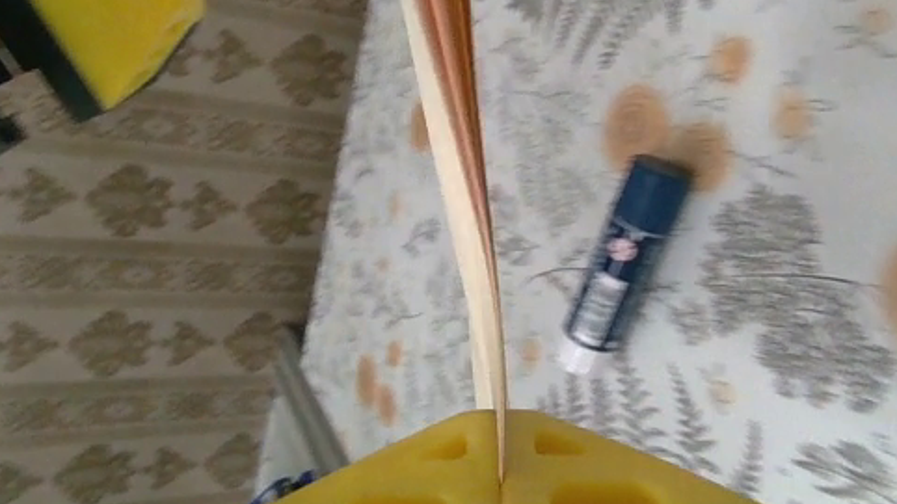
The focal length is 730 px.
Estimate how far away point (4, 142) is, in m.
0.222
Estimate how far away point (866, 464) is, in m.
0.222
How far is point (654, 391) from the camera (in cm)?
30.0
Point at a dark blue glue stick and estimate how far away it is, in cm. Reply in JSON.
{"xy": [644, 212], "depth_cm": 28.5}
